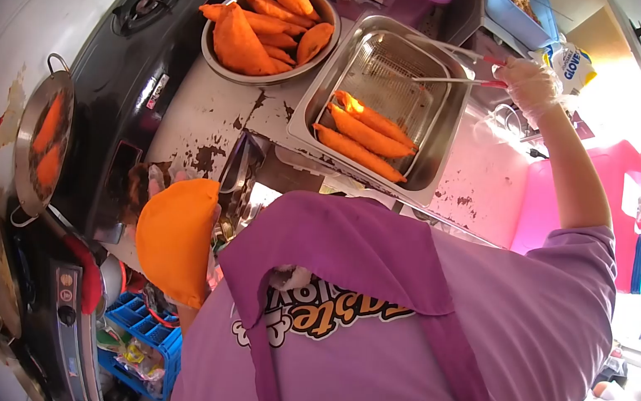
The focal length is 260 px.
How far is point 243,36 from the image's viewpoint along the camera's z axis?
13.45 inches

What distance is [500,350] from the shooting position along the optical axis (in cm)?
12.4

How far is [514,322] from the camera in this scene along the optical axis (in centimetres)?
13.9

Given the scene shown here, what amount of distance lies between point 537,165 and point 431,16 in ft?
1.730

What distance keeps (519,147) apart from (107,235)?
1.061 metres

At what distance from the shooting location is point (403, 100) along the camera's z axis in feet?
1.787

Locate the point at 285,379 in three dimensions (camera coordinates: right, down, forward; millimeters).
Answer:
(-26, 126, 147)

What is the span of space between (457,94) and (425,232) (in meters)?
0.382

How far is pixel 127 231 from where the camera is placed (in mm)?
272

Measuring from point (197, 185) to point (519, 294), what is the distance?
0.374 m

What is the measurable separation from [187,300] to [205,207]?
0.456ft

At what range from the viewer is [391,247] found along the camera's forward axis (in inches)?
8.26

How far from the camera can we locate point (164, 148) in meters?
0.495

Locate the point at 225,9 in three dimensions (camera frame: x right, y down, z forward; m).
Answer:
(-0.172, -0.330, 0.331)

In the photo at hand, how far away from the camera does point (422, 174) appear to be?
47.8 centimetres

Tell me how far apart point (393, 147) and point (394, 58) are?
230 mm

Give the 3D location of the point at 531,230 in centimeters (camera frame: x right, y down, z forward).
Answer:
(54.4, 8.5, 48.9)

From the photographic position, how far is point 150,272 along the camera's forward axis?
0.907 feet

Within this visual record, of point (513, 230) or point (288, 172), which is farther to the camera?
point (288, 172)
